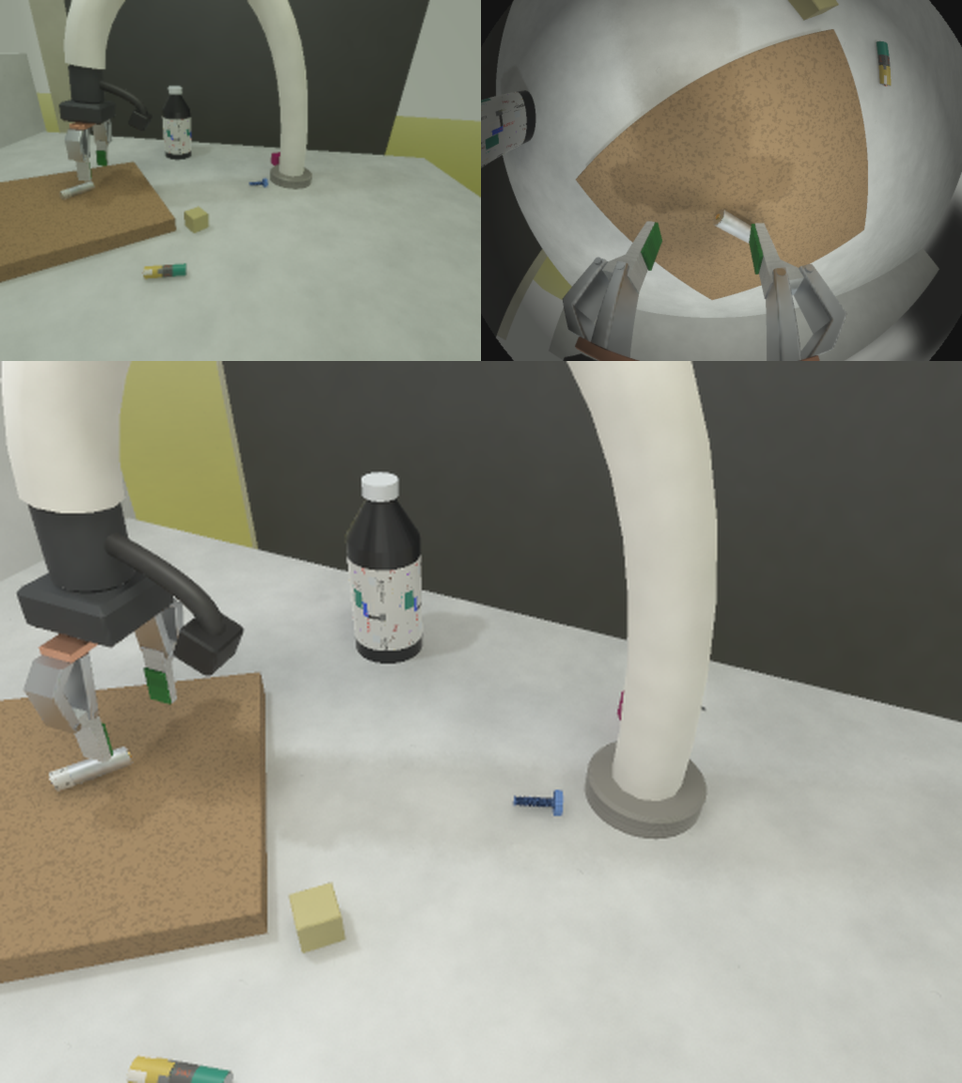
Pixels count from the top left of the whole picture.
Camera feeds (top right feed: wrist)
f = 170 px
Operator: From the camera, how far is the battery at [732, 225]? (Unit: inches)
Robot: About 5.0in from the camera.
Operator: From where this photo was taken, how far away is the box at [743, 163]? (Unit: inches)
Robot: I'd estimate 4.7in.
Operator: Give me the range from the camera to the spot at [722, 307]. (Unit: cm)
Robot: Estimated at 28.4cm.
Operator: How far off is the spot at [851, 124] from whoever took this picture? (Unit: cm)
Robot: Estimated at 10.8cm.
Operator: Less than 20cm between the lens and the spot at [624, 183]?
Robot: yes
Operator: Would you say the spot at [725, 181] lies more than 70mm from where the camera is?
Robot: yes
